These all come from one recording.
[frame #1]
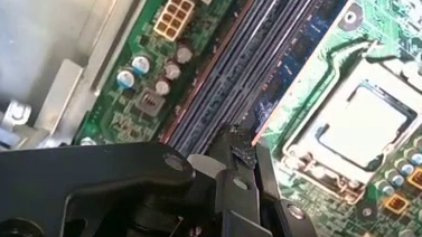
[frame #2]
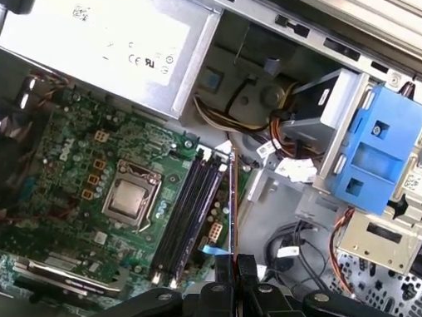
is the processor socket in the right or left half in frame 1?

Right.

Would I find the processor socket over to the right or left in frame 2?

Left.

